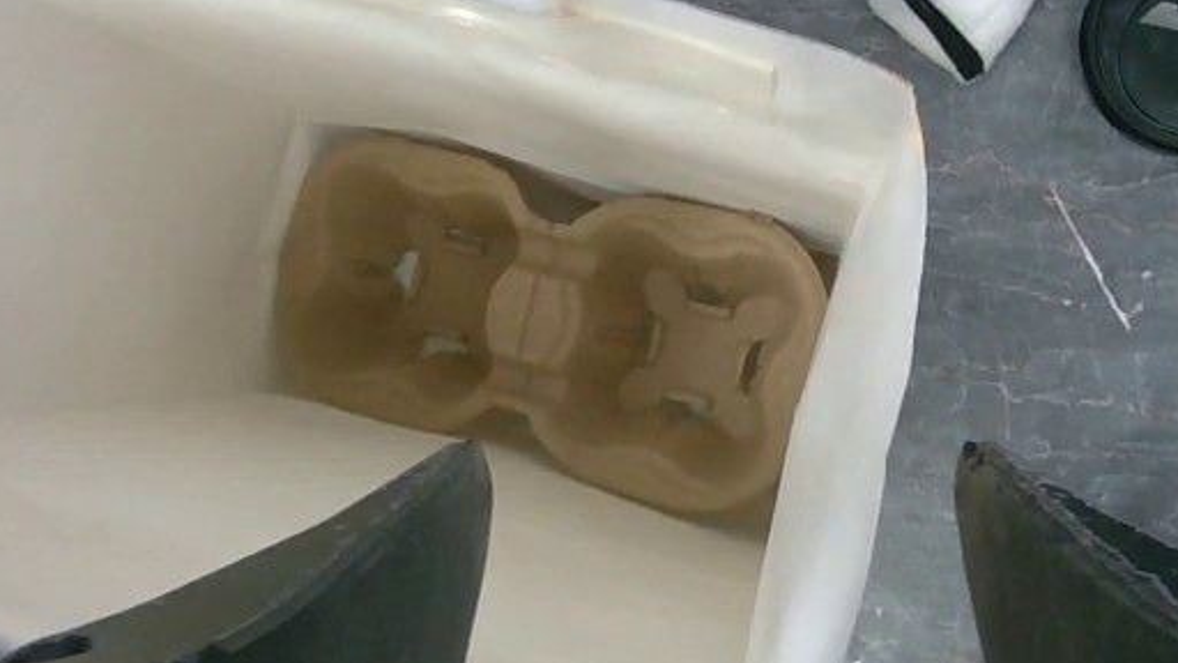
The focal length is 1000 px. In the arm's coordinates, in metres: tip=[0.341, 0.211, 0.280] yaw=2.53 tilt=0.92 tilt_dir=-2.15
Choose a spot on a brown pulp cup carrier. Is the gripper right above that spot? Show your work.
Brown pulp cup carrier: pixel (624, 323)
Where the gripper would land: (749, 417)
Gap right in the picture: about -0.048 m
Gap up in the picture: about 0.036 m
Picture right, in the arm's axes = (cos(yaw), sin(yaw)) = (cos(2.53), sin(2.53)) = (-0.819, 0.574)
Picture up, in the arm's axes = (-sin(yaw), cos(yaw)) = (-0.574, -0.819)
Move = gap right * picture right + gap up * picture up = -0.048 * (-0.819, 0.574) + 0.036 * (-0.574, -0.819) = (0.019, -0.057) m
New position = tip + move = (0.341, 0.211) + (0.019, -0.057) = (0.360, 0.154) m
Length of the move = sqrt(0.019^2 + (-0.057)^2) = 0.060 m
Lined up (within 0.02 m)? 0.060 >= 0.02, so no
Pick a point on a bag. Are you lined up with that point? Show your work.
Bag: pixel (123, 422)
Where the gripper would land: (749, 417)
Gap right in the picture: about -0.201 m
Gap up in the picture: about -0.001 m
Picture right, in the arm's axes = (cos(yaw), sin(yaw)) = (cos(2.53), sin(2.53)) = (-0.819, 0.574)
Picture up, in the arm's axes = (-sin(yaw), cos(yaw)) = (-0.574, -0.819)
Move = gap right * picture right + gap up * picture up = -0.201 * (-0.819, 0.574) + (-0.001) * (-0.574, -0.819) = (0.165, -0.115) m
New position = tip + move = (0.341, 0.211) + (0.165, -0.115) = (0.506, 0.096) m
Length of the move = sqrt(0.165^2 + (-0.115)^2) = 0.201 m
Lined up (within 0.02 m)? 0.201 >= 0.02, so no
